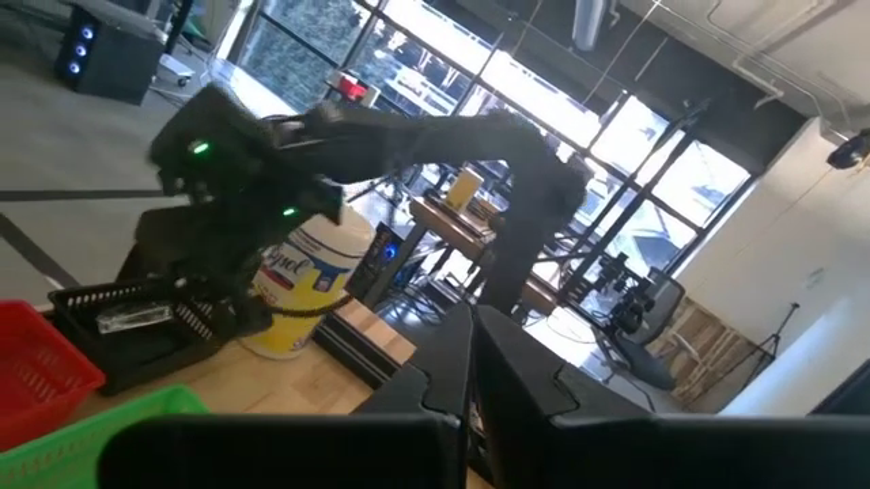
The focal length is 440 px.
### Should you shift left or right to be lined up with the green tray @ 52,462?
left

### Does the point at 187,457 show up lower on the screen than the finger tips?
yes

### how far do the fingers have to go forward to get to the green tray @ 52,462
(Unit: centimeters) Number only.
14.2

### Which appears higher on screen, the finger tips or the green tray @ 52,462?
the finger tips

